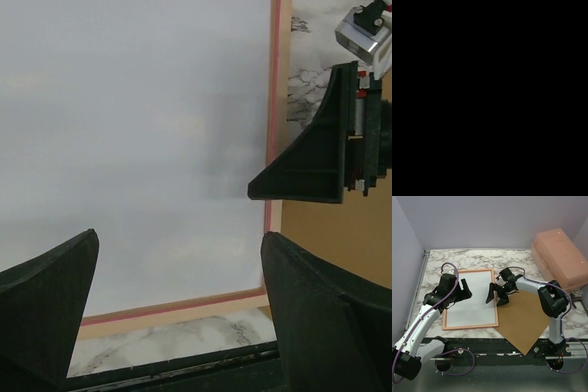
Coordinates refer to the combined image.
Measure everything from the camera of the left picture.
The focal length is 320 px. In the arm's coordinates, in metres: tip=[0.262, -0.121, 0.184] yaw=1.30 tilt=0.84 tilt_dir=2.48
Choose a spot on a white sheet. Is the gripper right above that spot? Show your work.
White sheet: pixel (96, 139)
Spot straight below the gripper: (118, 200)
Offset right in the image ≈ -0.019 m
Offset up in the image ≈ 0.057 m
Image right, in the arm's axes = (cos(yaw), sin(yaw)) = (cos(1.30), sin(1.30)) = (0.267, 0.964)
Image up, in the arm's axes = (-sin(yaw), cos(yaw)) = (-0.964, 0.267)
Move = offset right · image right + offset up · image up = -0.019 · (0.267, 0.964) + 0.057 · (-0.964, 0.267) = (-0.060, -0.003) m
New position = tip + move = (0.262, -0.121) + (-0.060, -0.003) = (0.202, -0.124) m
Distance to move = √((-0.060)² + (-0.003)²) = 0.060 m
Lined up (within 0.02 m)? 0.060 ≥ 0.02, so no
